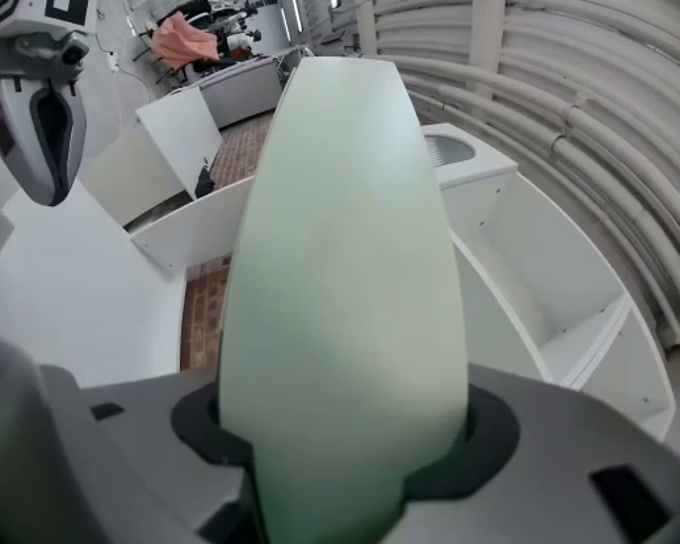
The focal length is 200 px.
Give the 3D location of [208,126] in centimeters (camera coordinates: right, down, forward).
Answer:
(-117.8, -127.2, 131.7)

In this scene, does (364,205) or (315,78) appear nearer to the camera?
(364,205)

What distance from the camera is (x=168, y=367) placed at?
18.76 inches

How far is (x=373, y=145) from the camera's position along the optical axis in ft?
0.219

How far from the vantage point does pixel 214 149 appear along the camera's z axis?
1.412 meters

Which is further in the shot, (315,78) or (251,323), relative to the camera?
(315,78)

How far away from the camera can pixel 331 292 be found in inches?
2.06

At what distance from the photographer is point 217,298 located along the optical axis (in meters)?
0.680

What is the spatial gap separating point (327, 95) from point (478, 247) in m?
0.643

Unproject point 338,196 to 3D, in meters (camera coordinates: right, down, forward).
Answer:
(-0.001, -0.024, 0.060)

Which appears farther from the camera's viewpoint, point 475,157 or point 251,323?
point 475,157

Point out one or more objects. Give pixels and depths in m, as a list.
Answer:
- board (341, 306): 0.051 m

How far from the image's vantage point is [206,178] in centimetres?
104.6

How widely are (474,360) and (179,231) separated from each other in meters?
0.876

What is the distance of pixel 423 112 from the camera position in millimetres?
1384

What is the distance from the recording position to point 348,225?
5.7 centimetres

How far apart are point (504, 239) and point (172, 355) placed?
1.075 metres

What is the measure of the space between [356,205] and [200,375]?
0.092 m
